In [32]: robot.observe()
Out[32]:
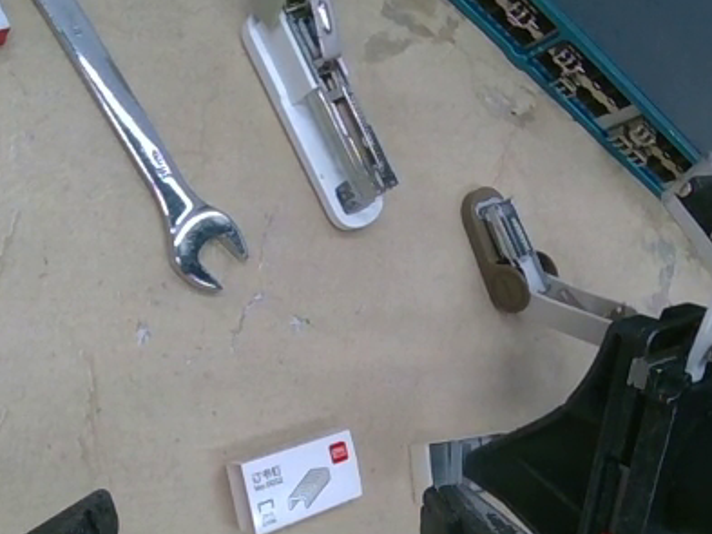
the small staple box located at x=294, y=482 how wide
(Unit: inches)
1.2 inches
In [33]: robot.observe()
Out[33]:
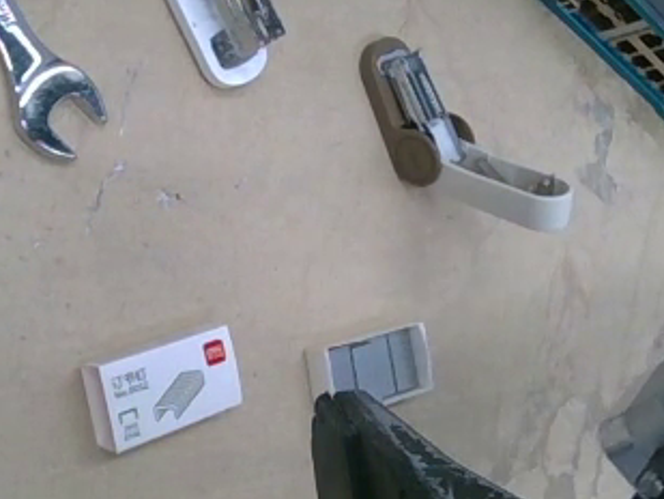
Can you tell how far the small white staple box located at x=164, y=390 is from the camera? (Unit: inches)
12.7 inches
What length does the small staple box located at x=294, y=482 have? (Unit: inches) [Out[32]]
2.2 inches
